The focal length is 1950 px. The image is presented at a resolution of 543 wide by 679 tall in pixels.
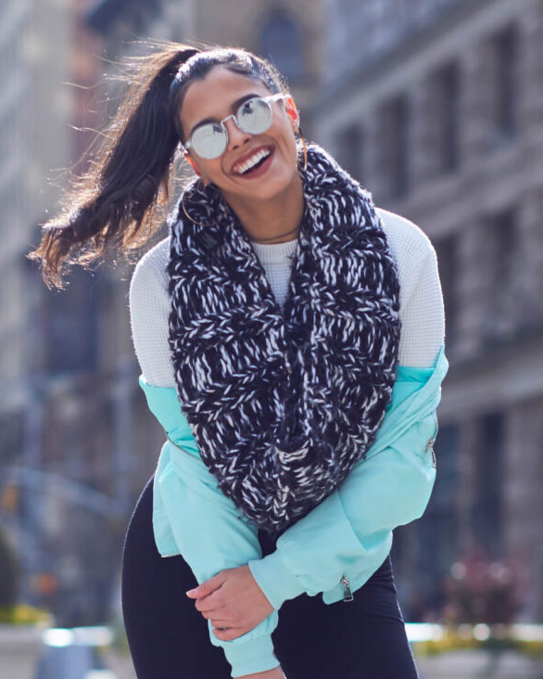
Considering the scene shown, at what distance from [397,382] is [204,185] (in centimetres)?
52

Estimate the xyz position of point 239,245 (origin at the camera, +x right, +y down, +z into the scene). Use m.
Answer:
(-0.06, -0.17, 3.45)

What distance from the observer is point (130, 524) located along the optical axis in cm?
355

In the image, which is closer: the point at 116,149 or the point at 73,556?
the point at 116,149

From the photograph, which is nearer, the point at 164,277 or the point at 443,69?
the point at 164,277

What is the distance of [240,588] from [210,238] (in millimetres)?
648

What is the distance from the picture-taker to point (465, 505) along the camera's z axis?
40.0m

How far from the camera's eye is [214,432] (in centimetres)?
331

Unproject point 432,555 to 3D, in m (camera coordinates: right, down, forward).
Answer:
(3.39, 4.55, 41.15)

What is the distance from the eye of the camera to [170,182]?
3647 mm

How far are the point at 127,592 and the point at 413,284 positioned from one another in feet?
2.44

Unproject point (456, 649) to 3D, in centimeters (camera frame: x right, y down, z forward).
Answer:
(115, 192, 1209)

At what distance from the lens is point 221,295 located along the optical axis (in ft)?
11.2

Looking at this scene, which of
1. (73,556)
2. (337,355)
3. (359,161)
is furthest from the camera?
(73,556)

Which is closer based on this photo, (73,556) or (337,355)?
(337,355)

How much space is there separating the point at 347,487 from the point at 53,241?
30.3 inches

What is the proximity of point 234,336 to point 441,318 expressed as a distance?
38 cm

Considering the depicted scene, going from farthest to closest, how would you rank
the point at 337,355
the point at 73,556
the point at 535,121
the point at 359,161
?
the point at 73,556
the point at 359,161
the point at 535,121
the point at 337,355

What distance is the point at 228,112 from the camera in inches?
136

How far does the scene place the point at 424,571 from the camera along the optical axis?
4152 cm

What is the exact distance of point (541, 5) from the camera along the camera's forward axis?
3787 centimetres

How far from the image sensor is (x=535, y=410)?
37.7m

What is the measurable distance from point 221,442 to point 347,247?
43 cm
